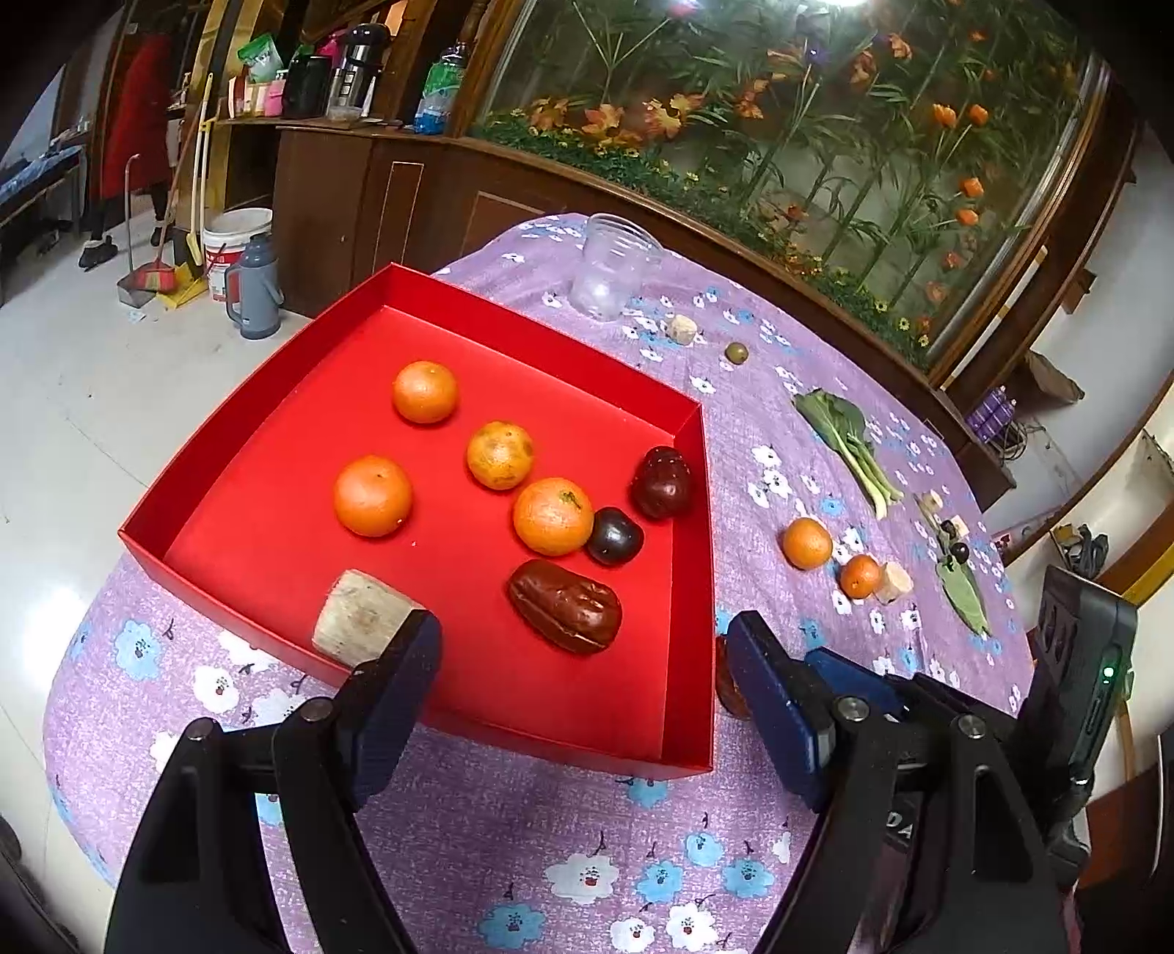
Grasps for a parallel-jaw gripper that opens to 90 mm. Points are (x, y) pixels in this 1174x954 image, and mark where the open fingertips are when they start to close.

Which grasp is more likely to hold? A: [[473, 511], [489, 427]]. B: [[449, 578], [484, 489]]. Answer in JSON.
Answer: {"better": "A", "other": "finger_hits_object"}

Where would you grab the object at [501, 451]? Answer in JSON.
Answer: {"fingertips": [[422, 472], [556, 462]]}

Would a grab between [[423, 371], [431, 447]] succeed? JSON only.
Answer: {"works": true}

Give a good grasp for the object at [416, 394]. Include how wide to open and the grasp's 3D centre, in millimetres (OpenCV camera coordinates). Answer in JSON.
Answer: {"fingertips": [[362, 383], [488, 414]], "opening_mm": 72, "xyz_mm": [-86, -51, 227]}

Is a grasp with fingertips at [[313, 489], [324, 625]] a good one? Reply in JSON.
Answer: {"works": false, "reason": "slips"}

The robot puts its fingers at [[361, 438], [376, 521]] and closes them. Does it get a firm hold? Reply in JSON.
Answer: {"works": false, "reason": "finger_hits_object"}

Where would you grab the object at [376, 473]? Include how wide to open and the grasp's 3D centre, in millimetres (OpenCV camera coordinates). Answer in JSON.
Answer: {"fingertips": [[310, 505], [434, 515]], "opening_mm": 56, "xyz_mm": [-91, 7, 177]}

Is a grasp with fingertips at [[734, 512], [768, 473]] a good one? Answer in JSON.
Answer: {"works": false, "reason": "misses"}

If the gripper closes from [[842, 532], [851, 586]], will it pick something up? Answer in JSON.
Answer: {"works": false, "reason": "misses"}

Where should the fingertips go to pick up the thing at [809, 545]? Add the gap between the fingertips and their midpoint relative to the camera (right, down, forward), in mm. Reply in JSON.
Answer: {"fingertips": [[770, 517], [828, 583]], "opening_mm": 63, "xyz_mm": [147, 39, 284]}

